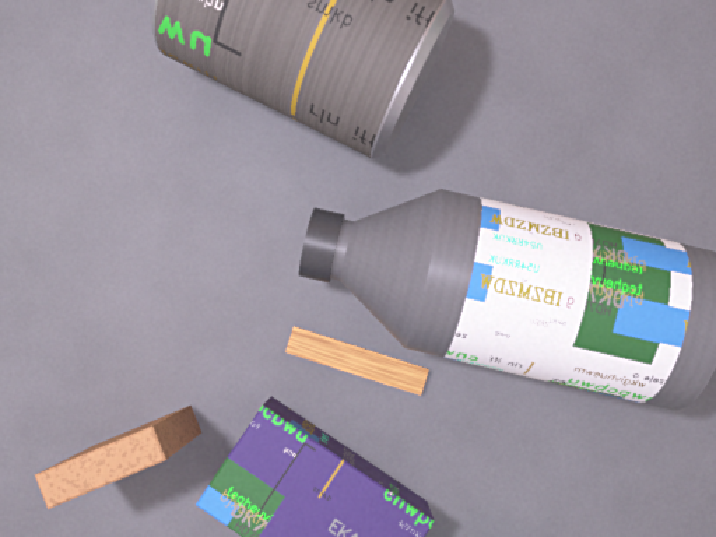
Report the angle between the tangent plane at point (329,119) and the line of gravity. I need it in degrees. 22
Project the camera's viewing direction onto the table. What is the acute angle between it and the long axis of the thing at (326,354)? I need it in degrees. 73
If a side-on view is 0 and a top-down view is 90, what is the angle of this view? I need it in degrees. 87
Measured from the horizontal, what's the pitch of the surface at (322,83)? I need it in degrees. 43
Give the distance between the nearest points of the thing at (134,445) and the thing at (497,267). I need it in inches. 3
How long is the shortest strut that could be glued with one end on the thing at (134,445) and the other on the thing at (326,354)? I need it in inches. 2
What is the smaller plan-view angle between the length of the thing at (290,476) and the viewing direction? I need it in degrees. 57
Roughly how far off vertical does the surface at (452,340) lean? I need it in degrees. 38
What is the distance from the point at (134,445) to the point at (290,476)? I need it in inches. 3
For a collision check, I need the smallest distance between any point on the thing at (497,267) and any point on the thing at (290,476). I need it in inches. 2
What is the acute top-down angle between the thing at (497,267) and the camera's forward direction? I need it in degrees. 77
